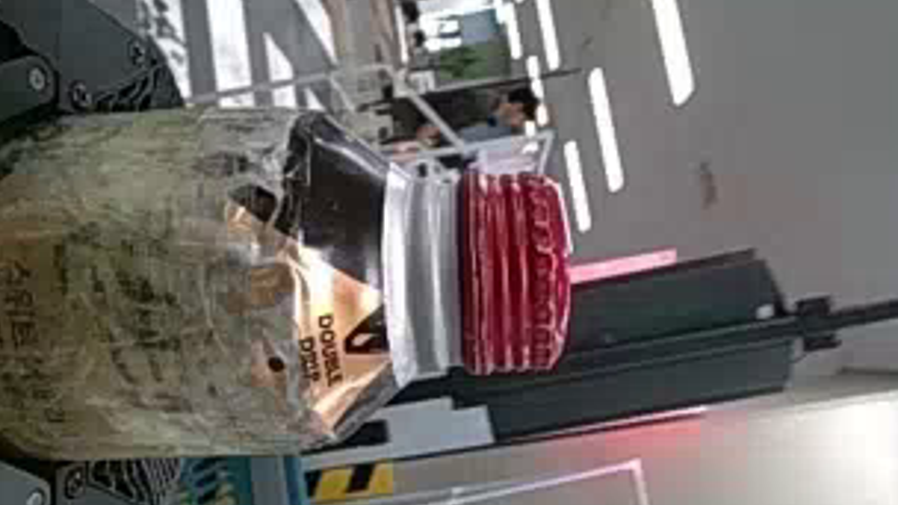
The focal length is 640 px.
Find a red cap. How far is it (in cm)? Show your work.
Location: (512, 225)
Edges: (515, 178), (515, 370)
Size in the image = 370 - 178 = 192 px
Actual size ≈ 3.8 cm
Depth = focal length × actual size / size in the image = 640 × 3.8 / 192 = 12.7 cm
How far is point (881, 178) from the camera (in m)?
2.410
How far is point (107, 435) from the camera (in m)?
0.125
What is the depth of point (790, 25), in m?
2.940
